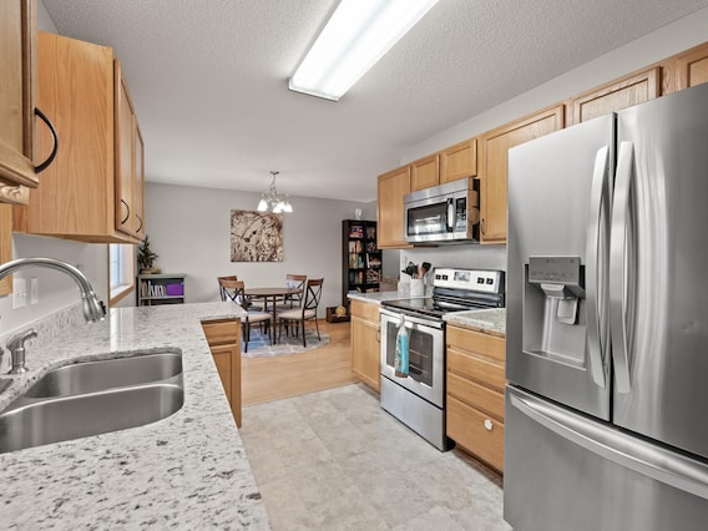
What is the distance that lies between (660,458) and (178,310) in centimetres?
255

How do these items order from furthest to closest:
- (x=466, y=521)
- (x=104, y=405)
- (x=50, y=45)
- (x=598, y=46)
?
1. (x=598, y=46)
2. (x=466, y=521)
3. (x=50, y=45)
4. (x=104, y=405)

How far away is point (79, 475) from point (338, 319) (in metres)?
6.12

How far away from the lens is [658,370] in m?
1.00

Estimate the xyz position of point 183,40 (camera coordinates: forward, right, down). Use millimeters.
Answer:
(1961, -917, -1218)

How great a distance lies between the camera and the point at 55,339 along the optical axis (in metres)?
1.66

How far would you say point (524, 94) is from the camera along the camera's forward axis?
2.50 meters

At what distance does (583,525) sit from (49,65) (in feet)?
8.32

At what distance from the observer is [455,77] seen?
2.30m

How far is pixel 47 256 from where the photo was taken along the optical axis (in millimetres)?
1743

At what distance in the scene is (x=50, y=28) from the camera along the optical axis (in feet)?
5.92

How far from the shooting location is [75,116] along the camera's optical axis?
1.43 meters

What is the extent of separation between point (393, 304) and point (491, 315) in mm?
826

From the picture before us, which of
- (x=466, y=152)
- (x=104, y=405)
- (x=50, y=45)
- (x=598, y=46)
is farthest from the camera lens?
(x=466, y=152)

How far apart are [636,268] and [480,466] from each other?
154 cm

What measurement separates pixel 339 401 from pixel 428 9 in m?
2.73

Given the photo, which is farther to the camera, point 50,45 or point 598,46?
point 598,46

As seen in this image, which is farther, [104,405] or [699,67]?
[699,67]

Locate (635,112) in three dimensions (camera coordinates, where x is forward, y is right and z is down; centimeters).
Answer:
(106, 86, -47)

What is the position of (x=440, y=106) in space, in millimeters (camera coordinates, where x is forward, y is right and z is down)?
(2735, 676, -1232)

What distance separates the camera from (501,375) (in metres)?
1.80

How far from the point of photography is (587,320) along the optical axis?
1.13m
